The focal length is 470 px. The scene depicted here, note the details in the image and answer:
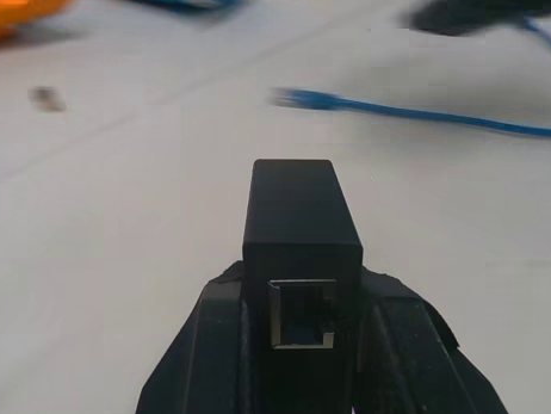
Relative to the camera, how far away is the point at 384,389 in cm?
6.6

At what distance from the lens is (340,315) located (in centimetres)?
7.8

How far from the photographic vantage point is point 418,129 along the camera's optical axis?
30.0 centimetres

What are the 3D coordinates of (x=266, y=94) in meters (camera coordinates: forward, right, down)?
(0.317, -0.006, -0.074)

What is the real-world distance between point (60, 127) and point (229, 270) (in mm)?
211

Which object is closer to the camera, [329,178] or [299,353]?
[299,353]

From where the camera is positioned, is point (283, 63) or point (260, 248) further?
point (283, 63)

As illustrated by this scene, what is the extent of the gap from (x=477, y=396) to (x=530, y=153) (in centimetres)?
27.1

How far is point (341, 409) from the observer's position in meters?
0.082

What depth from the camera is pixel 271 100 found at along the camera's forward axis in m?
0.311

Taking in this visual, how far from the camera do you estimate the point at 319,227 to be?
0.084 m

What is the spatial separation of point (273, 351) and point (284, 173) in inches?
1.80

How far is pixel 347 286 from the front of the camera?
0.078 metres

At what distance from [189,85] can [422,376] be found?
0.942 feet

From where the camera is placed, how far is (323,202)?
0.314ft

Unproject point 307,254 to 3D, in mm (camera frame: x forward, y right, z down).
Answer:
(78, 5, 8)

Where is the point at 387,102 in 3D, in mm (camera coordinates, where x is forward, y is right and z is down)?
(326, 75, -71)

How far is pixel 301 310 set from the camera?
7.8 centimetres

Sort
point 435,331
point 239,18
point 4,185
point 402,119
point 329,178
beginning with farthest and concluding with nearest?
1. point 239,18
2. point 402,119
3. point 4,185
4. point 329,178
5. point 435,331

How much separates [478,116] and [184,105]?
0.195 metres

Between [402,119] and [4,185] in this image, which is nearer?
[4,185]

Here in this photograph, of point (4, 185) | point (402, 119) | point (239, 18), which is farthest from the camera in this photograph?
point (239, 18)
